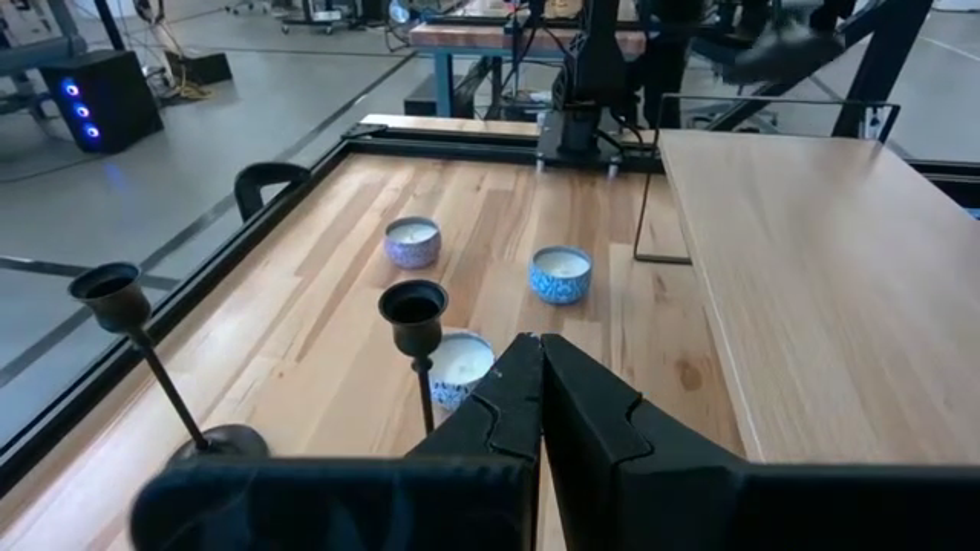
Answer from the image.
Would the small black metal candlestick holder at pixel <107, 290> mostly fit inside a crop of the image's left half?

yes

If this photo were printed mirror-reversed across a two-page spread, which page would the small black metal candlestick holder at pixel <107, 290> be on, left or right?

right

